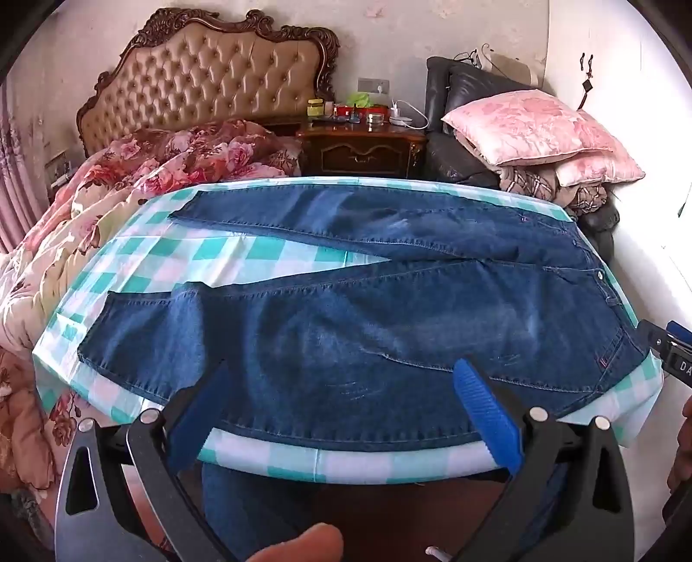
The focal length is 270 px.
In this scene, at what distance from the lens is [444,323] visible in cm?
30.7

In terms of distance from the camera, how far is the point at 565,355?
250mm

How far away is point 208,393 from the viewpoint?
84mm

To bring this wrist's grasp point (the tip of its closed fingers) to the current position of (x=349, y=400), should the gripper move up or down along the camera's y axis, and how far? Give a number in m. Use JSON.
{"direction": "down", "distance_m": 0.078}

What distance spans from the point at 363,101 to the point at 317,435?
4.811 feet

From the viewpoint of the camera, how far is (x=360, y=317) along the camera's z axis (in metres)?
0.314

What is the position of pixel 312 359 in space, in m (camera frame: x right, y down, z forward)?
(-0.035, 0.080, 0.277)

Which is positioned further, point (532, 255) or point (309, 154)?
point (309, 154)

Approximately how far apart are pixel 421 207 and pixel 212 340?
43.7 cm

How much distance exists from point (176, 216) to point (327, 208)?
1.145ft

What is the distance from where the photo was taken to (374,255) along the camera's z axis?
0.396 metres

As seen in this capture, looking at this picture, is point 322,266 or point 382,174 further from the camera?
point 382,174

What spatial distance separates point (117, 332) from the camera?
0.290 metres

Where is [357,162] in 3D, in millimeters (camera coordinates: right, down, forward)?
(54, -549, 1113)

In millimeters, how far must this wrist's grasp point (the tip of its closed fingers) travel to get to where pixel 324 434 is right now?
139

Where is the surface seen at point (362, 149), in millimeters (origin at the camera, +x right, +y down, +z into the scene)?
(79, -601, 1076)

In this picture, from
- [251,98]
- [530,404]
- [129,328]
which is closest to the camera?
[530,404]

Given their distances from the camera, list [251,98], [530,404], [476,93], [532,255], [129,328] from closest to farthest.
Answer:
[530,404] < [129,328] < [532,255] < [476,93] < [251,98]

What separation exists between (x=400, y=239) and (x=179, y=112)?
5.623ft

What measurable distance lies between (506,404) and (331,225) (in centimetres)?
40.1

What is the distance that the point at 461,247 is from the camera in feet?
1.208

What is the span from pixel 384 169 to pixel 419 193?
679 mm

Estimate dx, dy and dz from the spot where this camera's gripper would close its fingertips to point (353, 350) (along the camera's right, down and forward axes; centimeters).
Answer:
(1.0, 3.7, 15.4)

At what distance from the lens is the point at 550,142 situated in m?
0.587

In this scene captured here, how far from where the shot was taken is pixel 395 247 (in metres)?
0.380

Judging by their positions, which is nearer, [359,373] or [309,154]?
[359,373]

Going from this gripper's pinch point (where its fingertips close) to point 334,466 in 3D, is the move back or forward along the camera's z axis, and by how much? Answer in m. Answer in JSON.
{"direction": "forward", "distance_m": 0.074}
